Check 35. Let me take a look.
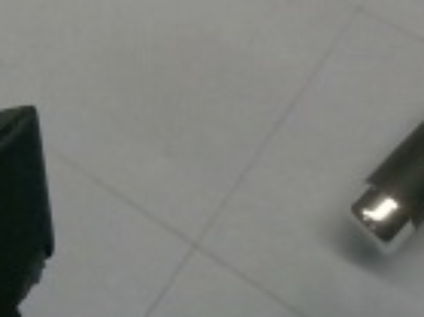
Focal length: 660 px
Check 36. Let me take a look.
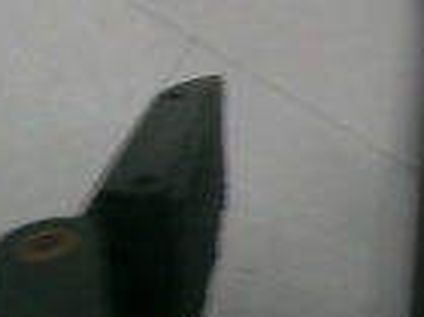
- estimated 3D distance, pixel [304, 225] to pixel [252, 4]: 5.5 cm
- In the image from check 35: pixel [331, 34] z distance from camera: 21.0 cm
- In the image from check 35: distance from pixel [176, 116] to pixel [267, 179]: 3.6 cm
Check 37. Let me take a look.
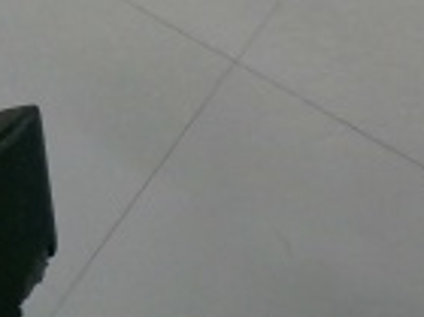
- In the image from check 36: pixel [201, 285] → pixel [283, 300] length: 6.9 cm
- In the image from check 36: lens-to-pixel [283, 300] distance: 15.1 cm
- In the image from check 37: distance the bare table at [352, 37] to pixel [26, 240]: 13.5 cm
